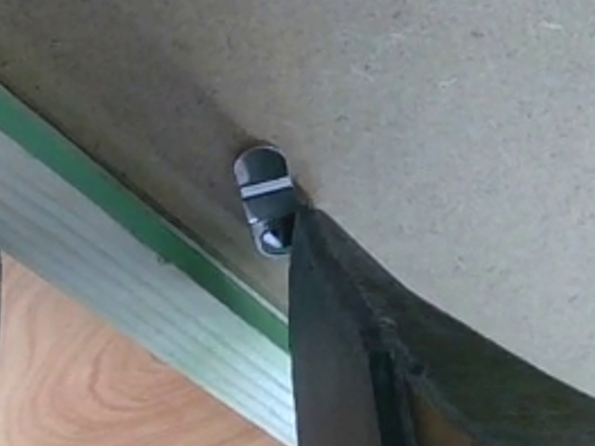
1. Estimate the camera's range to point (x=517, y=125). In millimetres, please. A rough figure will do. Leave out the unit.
150
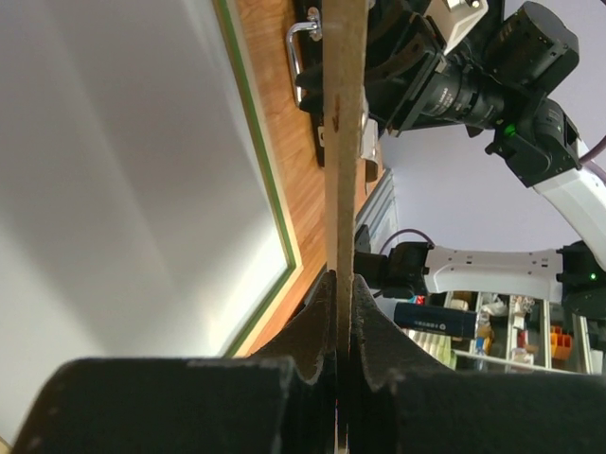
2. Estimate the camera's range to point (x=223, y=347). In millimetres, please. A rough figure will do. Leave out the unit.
426
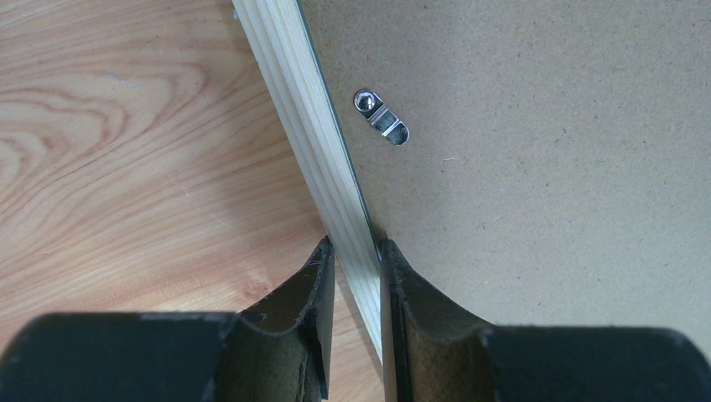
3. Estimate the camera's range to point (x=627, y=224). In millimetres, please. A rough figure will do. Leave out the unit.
180
